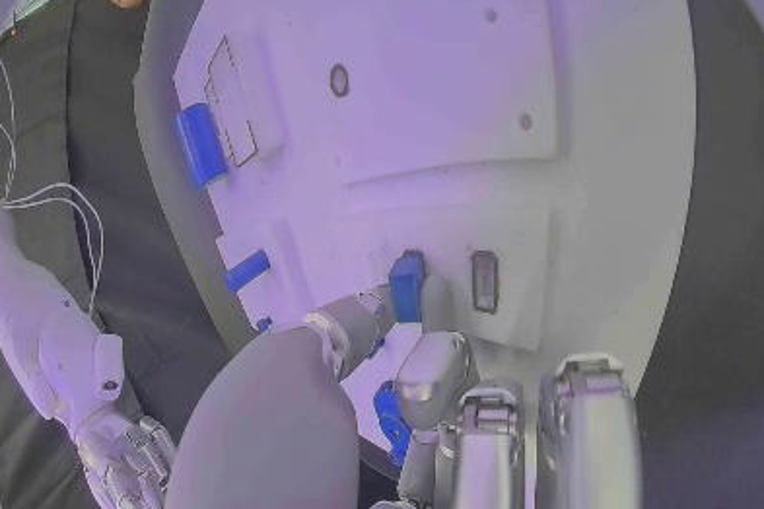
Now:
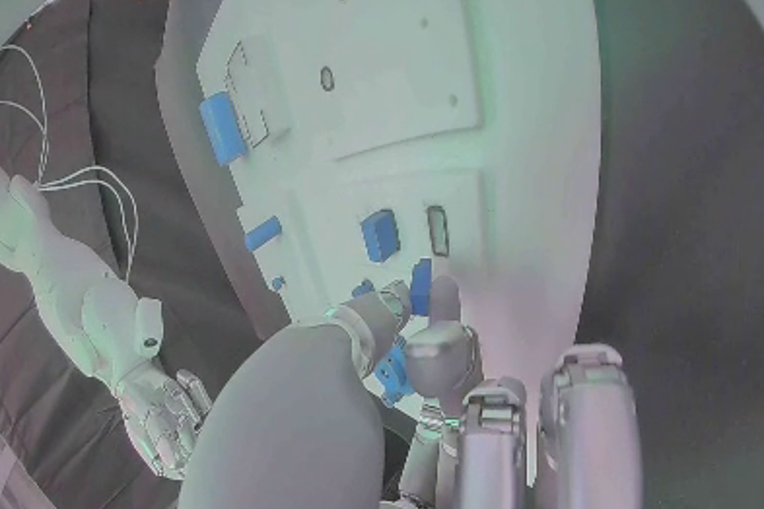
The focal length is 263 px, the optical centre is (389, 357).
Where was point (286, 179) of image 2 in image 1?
[277, 207]
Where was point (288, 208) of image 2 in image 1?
[279, 242]
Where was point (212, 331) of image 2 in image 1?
[191, 363]
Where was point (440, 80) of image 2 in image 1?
[508, 93]
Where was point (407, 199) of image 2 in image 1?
[443, 240]
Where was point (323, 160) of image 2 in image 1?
[327, 185]
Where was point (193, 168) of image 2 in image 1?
[169, 191]
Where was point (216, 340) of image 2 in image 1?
[195, 374]
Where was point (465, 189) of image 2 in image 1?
[529, 235]
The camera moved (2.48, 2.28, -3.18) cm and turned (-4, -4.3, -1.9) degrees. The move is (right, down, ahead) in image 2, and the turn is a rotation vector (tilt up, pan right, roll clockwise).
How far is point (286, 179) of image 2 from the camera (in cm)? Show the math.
Match in image 1: (277, 207)
Lens distortion: too large to triangulate
Depth ≈ 21.3 cm
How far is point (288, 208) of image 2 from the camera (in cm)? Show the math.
Match in image 1: (279, 242)
Lens distortion: too large to triangulate
Depth ≈ 22.3 cm
